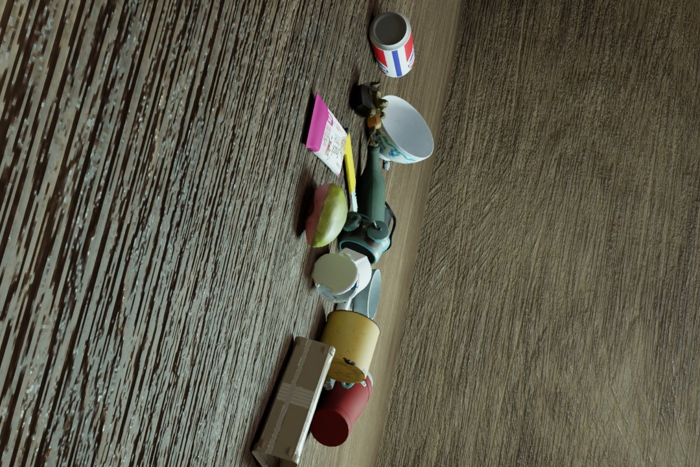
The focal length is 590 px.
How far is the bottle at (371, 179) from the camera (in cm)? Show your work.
Endpoints: (371, 145), (372, 220)
Real size ≈ 14.4 cm
Size in pixels = √((372 − 371)² + (220 − 145)²) = 75 px
Distance from the camera = focal length × real size ÷ size in pixels = 590 × 14.4 ÷ 75 = 113.3 cm
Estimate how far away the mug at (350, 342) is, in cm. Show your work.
Endpoints: (349, 310), (349, 383)
Real size ≈ 12.8 cm
Size in pixels = 383 − 310 = 73 px
Distance from the camera = focal length × real size ÷ size in pixels = 590 × 12.8 ÷ 73 = 103.5 cm
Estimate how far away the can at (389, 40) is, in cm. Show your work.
Endpoints: (387, 11), (397, 77)
Real size ≈ 11.7 cm
Size in pixels = √((397 − 387)² + (77 − 11)²) = 67 px
Distance from the camera = focal length × real size ÷ size in pixels = 590 × 11.7 ÷ 67 = 103.0 cm
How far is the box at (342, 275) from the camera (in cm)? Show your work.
Endpoints: (311, 274), (372, 274)
Real size ≈ 9.6 cm
Size in pixels = 372 − 311 = 61 px
Distance from the camera = focal length × real size ÷ size in pixels = 590 × 9.6 ÷ 61 = 92.9 cm
